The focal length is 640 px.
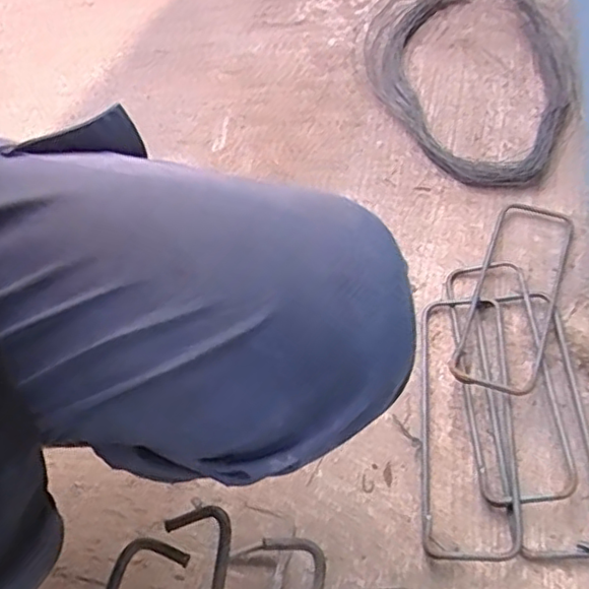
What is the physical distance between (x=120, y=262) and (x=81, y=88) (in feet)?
2.299

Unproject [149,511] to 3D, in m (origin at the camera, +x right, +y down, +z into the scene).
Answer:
(-0.120, 0.180, 0.540)

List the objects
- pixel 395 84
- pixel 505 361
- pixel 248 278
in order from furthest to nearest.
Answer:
pixel 395 84 > pixel 505 361 > pixel 248 278

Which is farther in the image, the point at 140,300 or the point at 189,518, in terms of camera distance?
the point at 189,518

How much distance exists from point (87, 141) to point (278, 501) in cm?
33.5

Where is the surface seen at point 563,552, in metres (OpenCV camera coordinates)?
(0.199, 0.192, 0.475)

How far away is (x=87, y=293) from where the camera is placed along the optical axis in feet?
0.932

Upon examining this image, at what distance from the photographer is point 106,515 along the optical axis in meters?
0.545

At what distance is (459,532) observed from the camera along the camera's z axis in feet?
1.637

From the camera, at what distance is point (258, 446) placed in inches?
11.81

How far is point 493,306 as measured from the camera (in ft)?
1.970

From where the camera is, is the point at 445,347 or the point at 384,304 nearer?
the point at 384,304

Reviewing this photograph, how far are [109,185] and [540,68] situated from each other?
68.0 cm

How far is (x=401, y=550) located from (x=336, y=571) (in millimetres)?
52

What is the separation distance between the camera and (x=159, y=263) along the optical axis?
11.07 inches

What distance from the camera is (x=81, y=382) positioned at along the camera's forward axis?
286mm

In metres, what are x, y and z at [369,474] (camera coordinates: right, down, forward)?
(0.062, 0.150, 0.536)

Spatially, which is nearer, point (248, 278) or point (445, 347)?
point (248, 278)

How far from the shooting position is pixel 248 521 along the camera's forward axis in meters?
0.531

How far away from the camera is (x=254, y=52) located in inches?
36.41

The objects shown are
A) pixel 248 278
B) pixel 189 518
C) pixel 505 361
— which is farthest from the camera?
pixel 505 361

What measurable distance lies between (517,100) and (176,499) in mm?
599

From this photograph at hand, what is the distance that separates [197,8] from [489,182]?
57.3 centimetres
